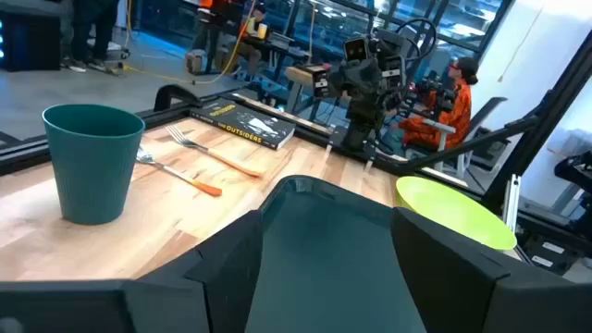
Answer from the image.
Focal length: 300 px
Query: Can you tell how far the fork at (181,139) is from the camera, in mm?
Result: 546 mm
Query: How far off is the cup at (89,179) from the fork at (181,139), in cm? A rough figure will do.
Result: 28 cm
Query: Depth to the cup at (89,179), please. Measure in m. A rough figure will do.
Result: 0.27 m
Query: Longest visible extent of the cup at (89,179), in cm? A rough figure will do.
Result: 12 cm
